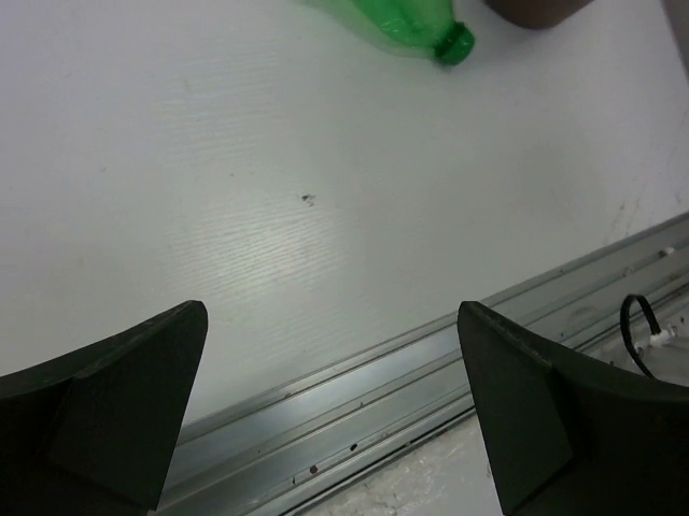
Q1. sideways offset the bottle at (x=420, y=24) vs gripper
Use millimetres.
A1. Close to 62 millimetres right.

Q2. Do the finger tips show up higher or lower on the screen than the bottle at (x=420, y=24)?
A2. The finger tips are lower in the picture.

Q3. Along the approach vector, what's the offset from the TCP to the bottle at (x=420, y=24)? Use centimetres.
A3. Around 26.6 centimetres to go.

